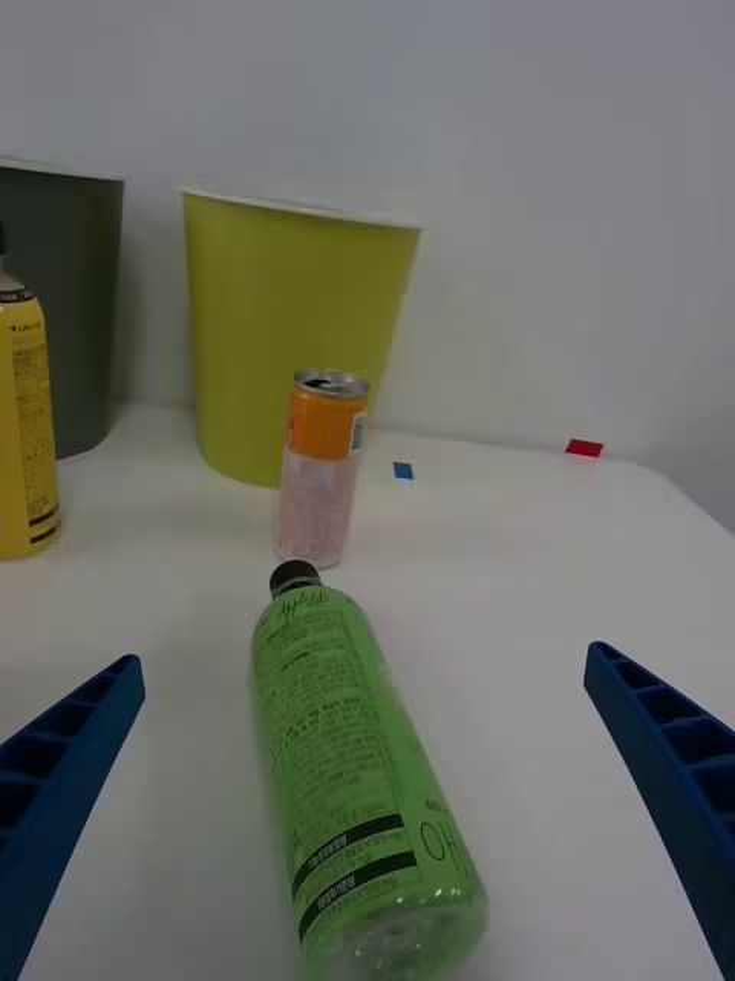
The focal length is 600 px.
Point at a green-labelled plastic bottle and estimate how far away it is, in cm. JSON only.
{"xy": [351, 765], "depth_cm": 21.8}
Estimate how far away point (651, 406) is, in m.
0.712
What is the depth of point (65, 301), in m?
0.463
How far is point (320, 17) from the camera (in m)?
0.514
